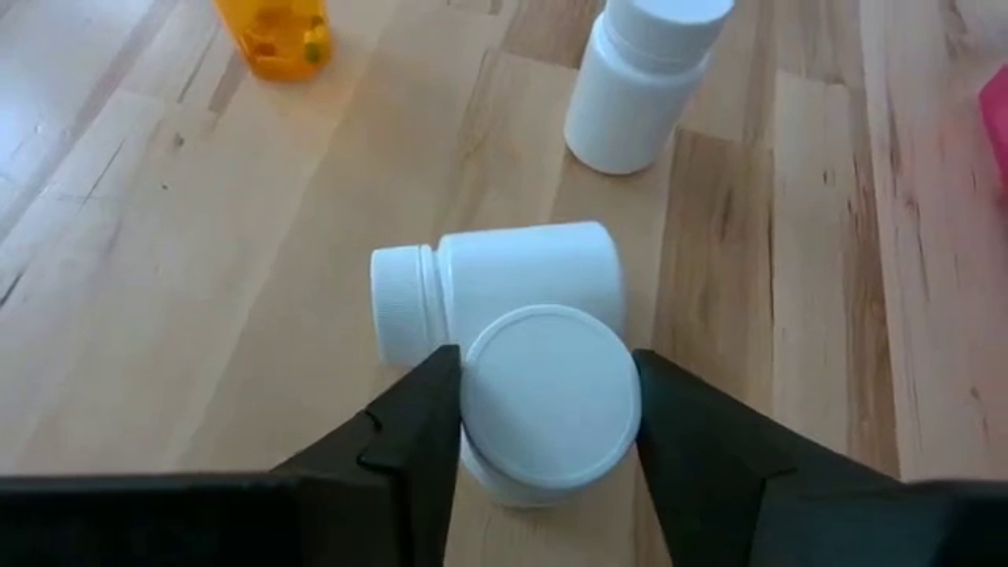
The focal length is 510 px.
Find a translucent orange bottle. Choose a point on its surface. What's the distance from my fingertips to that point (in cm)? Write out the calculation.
Where the fingertips would meet: pixel (554, 377), depth ≈ 11.0 cm
Translucent orange bottle: pixel (277, 29), depth ≈ 19.2 cm
Forward = object depth - fingertip depth = 19.2 - 11.0 = 8.2 cm
Right of the fingertips ≈ -9.7 cm
Down from the fingertips ≈ -11.8 cm
Straight-line distance = sqrt(forward^2 + right^2 + down^2) = sqrt(8.2^2 + (-9.7)^2 + (-11.8)^2) = 17.3 cm
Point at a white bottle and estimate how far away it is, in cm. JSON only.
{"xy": [652, 38], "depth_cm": 14.8}
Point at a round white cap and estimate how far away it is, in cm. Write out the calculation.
Position in the image: (552, 386)
Edge pixels: (551, 306), (551, 490)
Apparent size = 490 - 306 = 184 px
Actual size ≈ 3.5 cm
Depth = focal length * actual size / apparent size = 510 * 3.5 / 184 = 9.7 cm
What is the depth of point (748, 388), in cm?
17.4
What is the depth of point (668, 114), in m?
0.174
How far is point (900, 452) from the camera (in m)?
0.170
